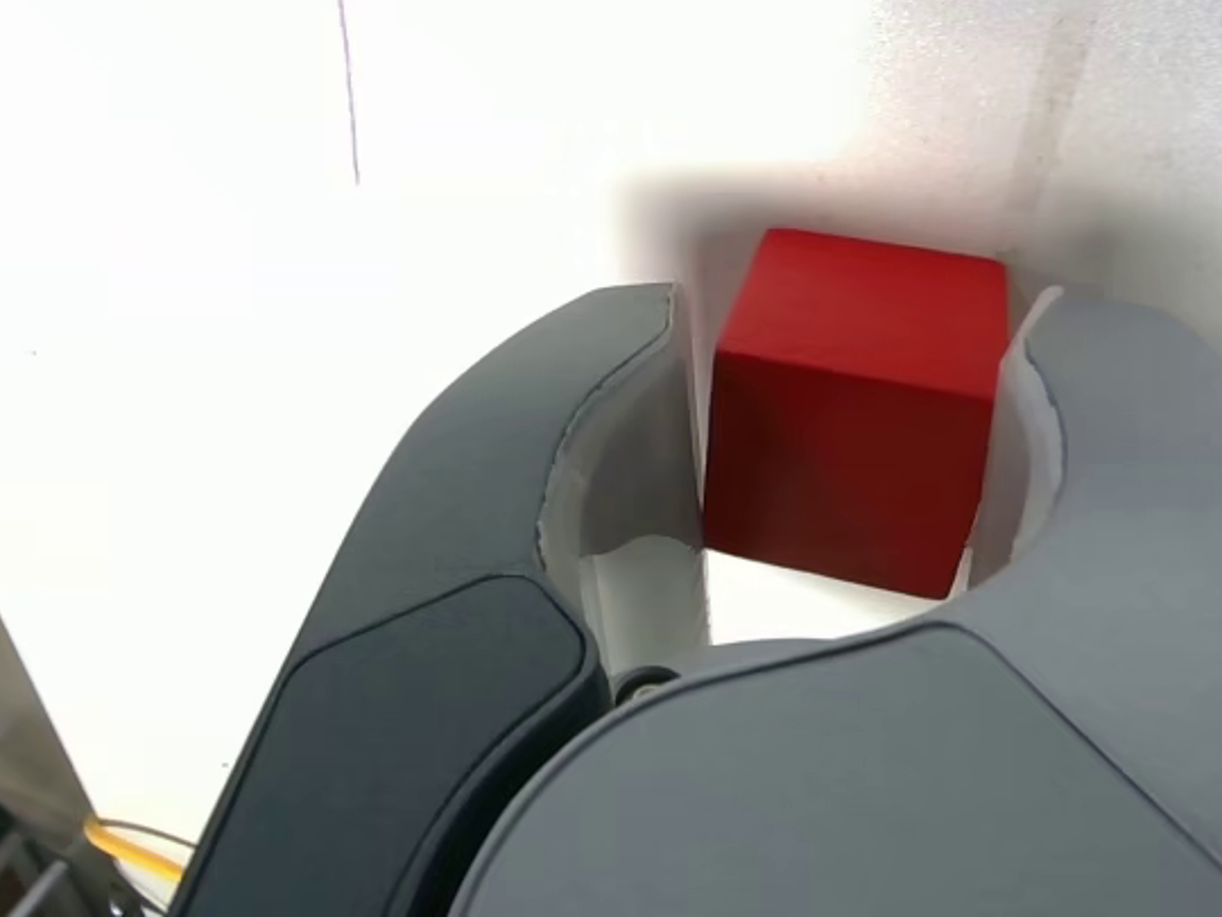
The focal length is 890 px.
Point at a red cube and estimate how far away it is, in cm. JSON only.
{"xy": [856, 361], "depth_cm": 11.7}
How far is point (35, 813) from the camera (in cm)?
261.2
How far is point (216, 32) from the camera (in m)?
0.162
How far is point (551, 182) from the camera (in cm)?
16.1
